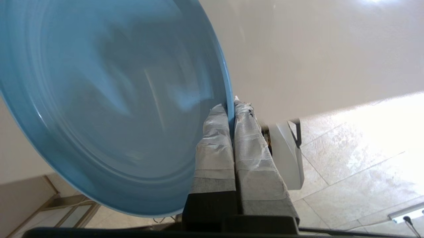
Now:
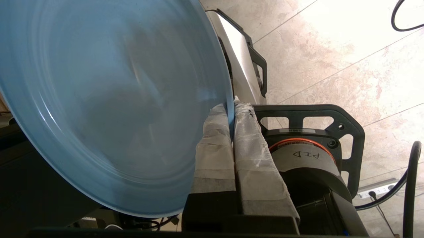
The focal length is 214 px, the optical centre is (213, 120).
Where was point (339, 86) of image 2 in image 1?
[363, 125]
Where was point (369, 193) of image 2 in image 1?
[404, 218]
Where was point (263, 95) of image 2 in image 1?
[298, 147]
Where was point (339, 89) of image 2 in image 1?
[363, 127]
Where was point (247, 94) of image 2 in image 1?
[285, 148]
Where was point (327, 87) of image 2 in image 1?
[351, 126]
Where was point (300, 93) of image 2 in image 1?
[326, 134]
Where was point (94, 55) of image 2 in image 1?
out of view
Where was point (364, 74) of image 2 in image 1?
[386, 113]
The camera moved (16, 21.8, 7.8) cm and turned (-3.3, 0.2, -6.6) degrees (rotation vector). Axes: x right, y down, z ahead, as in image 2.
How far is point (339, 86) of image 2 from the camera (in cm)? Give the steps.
In image 1: (363, 125)
Lens distortion: small
With the camera's turn undone = (363, 125) rotated by (3.3, -0.2, 6.6) degrees = (361, 130)
Disparity in y = 130 - 86 = 44 px
Pixels from centre = 130 - 120 = 10 px
Depth = (focal length * move down - pixels from centre * move ahead) / disparity = (214 * 21.8 - 10 * 7.8) / 44 = (4665.2 - 78) / 44 = 4587.2 / 44 = 104.3 cm
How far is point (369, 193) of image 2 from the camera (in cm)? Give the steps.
In image 1: (404, 218)
Lens distortion: small
With the camera's turn undone = (404, 218) rotated by (3.3, -0.2, 6.6) degrees = (386, 224)
Disparity in y = 224 - 193 = 31 px
Pixels from centre = 224 - 120 = 104 px
Depth = (focal length * move down - pixels from centre * move ahead) / disparity = (214 * 21.8 - 104 * 7.8) / 31 = (4665.2 - 811.2) / 31 = 3854 / 31 = 124.3 cm
